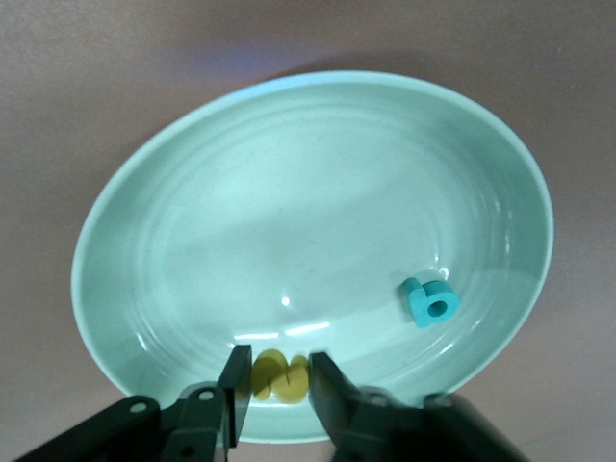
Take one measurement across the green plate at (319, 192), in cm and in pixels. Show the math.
Real span ≈ 18.0 cm
Edge pixels: (78, 241), (553, 235)
Span in the image = √((553 − 78)² + (241 − 235)²) = 475 px
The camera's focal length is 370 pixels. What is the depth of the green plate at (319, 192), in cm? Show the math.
Depth = focal length × real span / span in the image = 370 × 18.0 / 475 = 14.0 cm
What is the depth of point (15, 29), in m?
0.112
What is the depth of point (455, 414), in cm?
10.4
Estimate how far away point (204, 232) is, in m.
0.153
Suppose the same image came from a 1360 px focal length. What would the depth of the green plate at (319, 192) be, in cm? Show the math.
Depth = focal length × real span / span in the image = 1360 × 18.0 / 475 = 51.5 cm
